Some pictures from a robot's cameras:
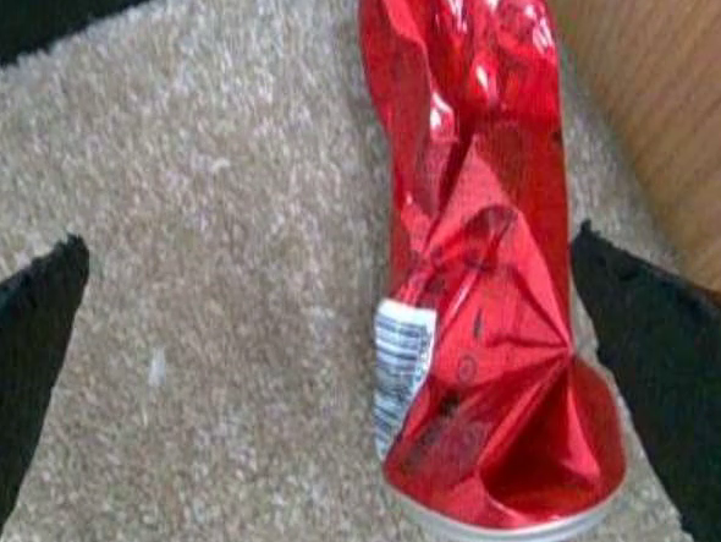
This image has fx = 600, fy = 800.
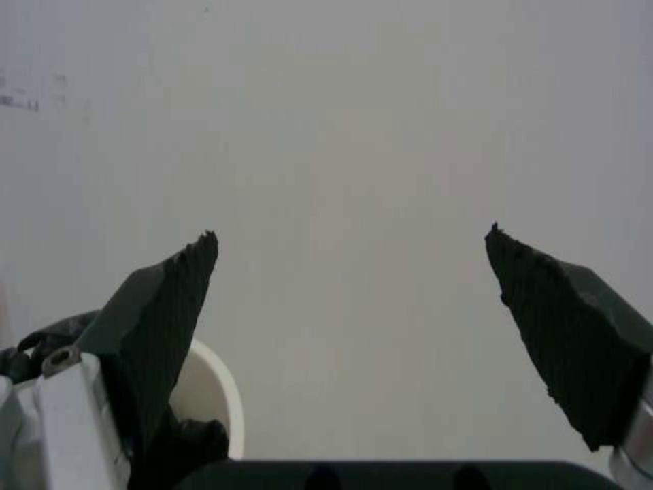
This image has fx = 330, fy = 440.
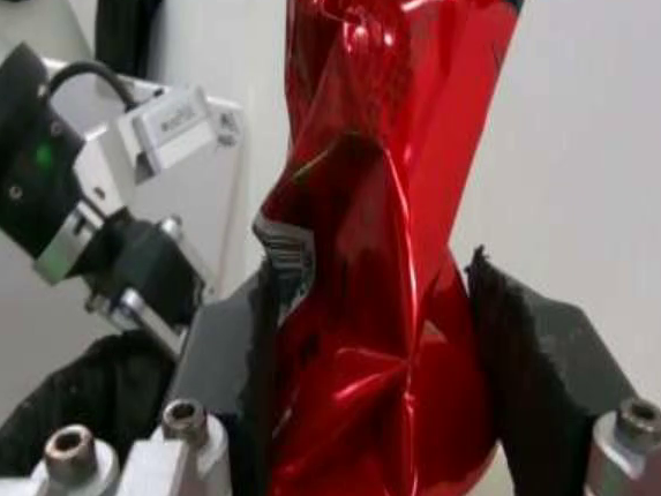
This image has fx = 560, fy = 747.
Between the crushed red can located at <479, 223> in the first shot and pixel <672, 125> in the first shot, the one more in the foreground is the crushed red can located at <479, 223> in the first shot.
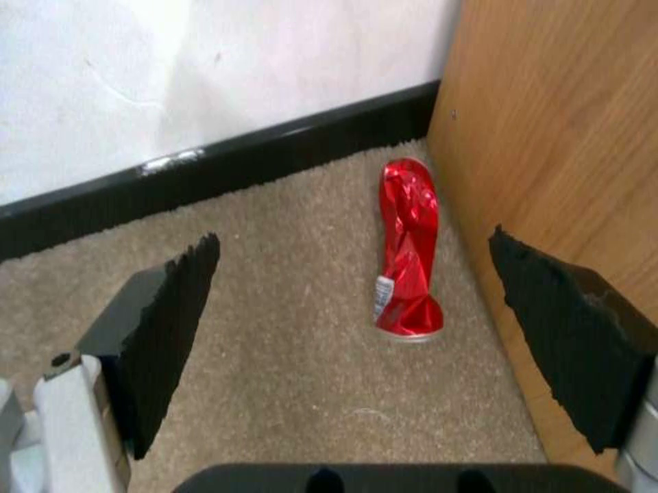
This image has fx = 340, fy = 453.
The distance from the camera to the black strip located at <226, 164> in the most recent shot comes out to 34.0 centimeters.
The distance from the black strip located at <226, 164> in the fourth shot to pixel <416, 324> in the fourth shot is 22.0 centimeters.
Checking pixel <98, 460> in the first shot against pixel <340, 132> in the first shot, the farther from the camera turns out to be pixel <340, 132> in the first shot.
